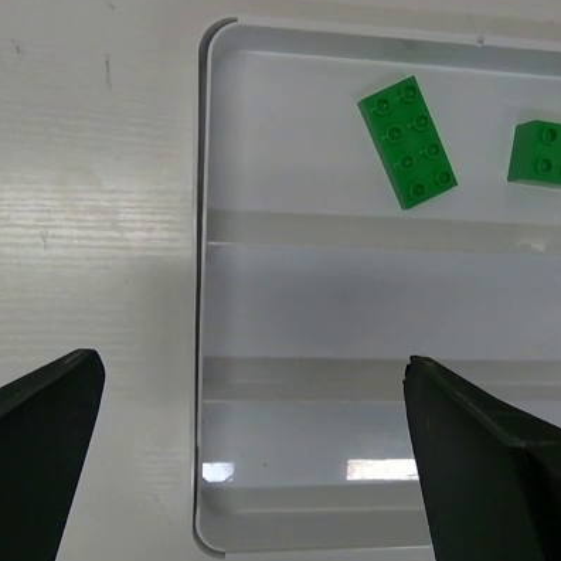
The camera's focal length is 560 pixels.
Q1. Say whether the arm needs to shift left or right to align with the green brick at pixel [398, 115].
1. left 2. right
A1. 2

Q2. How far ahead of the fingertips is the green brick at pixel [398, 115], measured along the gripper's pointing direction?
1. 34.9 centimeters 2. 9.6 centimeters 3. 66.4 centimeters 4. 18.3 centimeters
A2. 4

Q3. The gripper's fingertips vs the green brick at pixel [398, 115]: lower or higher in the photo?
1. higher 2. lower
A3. 2

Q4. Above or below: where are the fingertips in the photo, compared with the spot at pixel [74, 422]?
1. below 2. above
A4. 2

